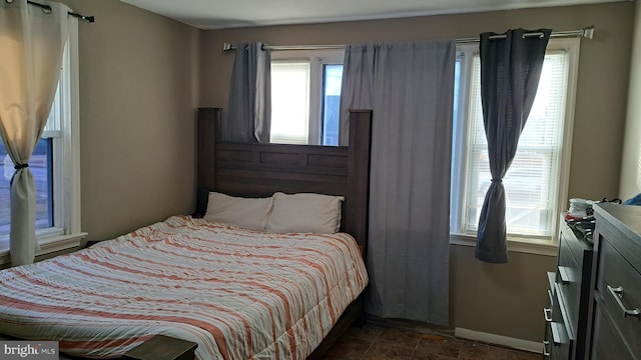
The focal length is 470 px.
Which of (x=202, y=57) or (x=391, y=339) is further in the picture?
(x=202, y=57)

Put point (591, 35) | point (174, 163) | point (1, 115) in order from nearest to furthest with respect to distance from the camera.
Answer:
point (1, 115) → point (591, 35) → point (174, 163)

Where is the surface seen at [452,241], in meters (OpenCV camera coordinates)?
(1.00, 0.47, 3.53)

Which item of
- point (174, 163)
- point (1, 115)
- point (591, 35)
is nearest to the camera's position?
point (1, 115)

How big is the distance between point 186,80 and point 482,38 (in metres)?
2.42

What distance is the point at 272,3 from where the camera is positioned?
128 inches

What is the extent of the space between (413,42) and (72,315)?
2804 mm

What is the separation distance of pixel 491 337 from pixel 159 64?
330 cm

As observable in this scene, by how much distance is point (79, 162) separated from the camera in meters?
3.04

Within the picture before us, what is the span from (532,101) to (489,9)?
0.72m

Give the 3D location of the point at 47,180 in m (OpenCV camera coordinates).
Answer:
(-1.72, 0.00, 2.94)

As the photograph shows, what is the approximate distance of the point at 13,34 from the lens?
2539 mm

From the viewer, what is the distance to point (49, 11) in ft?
8.84

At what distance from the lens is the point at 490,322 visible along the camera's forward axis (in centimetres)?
345

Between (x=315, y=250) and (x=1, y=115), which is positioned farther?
(x=315, y=250)

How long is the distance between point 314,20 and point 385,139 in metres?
1.12

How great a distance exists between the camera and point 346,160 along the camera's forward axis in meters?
3.70

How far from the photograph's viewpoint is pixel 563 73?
10.5ft

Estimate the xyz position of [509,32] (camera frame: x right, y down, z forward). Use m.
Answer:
(1.27, -0.99, 3.13)

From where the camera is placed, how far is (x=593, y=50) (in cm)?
309

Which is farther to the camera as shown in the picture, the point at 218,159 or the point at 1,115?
the point at 218,159

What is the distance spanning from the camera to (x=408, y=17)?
11.6 ft

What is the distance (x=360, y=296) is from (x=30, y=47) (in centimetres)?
272
